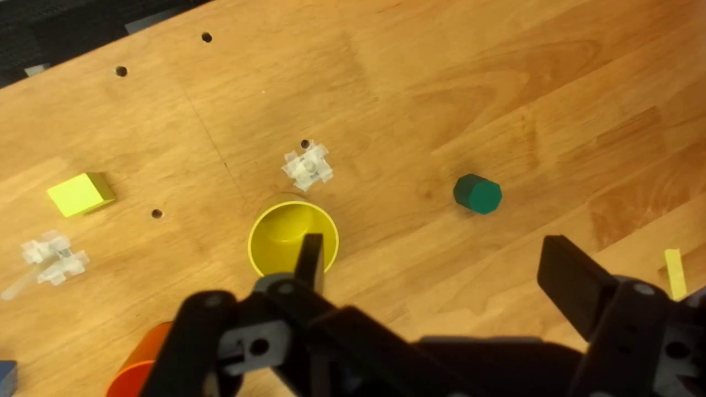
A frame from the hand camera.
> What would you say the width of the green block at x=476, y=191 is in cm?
Around 5.0 centimeters, I'd say.
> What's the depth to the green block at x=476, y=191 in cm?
The camera is 42.9 centimeters from the green block at x=476, y=191.
